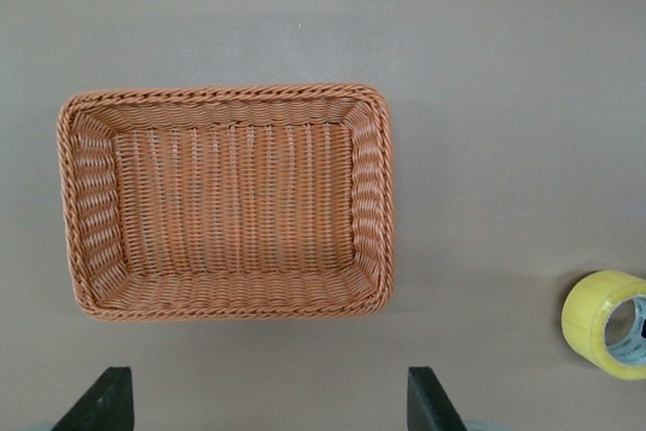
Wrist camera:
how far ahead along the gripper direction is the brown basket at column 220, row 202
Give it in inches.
15.4in

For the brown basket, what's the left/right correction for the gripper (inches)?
left 3.3in

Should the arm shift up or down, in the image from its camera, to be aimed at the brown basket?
up

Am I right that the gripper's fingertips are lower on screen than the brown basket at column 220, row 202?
yes

